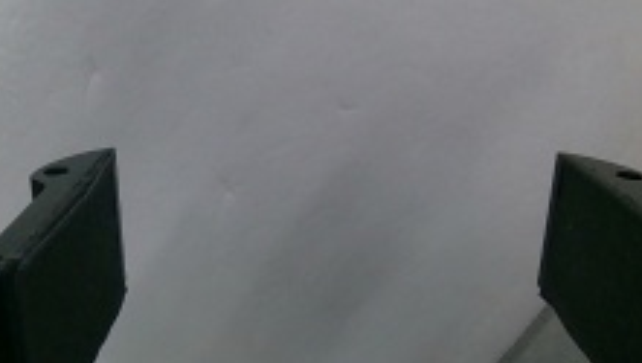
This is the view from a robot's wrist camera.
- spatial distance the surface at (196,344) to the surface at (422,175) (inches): 3
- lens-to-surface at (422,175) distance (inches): 6
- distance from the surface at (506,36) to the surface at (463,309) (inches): 3
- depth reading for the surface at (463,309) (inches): 7
